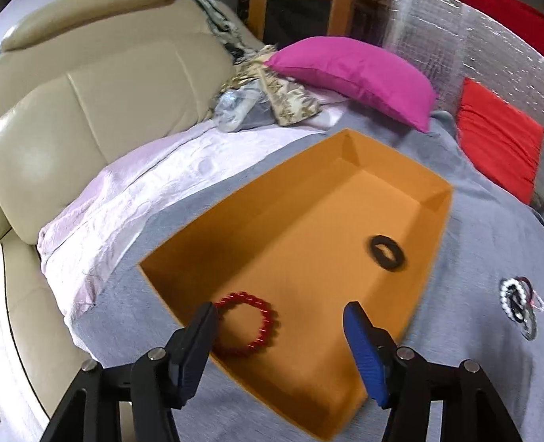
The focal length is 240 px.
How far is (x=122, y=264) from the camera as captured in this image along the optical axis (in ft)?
0.825

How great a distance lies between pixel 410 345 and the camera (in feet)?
0.604

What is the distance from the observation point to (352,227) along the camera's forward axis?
28.9 centimetres

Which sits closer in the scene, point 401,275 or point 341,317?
point 341,317

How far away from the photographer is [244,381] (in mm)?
168

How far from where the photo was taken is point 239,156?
412 millimetres

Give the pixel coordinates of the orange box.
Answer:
[436, 225]

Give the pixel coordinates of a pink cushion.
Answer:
(352, 77)

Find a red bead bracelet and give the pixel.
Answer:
(248, 324)

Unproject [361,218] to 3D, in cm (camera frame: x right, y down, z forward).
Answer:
(11.6, -0.5, 30.2)

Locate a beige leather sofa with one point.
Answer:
(81, 103)

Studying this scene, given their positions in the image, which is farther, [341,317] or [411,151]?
[411,151]

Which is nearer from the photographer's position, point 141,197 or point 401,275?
point 401,275

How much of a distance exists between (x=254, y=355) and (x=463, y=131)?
88.9 cm

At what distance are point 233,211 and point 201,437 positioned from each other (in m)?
0.222

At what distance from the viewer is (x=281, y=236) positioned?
27.5 cm

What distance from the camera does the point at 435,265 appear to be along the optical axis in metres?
0.248

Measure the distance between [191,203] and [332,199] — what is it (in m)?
0.189

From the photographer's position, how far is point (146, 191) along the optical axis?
13.42 inches

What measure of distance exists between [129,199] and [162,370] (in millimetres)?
330

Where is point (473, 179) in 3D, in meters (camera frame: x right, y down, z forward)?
(0.496, -0.119, 0.447)

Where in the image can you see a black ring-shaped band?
(387, 252)
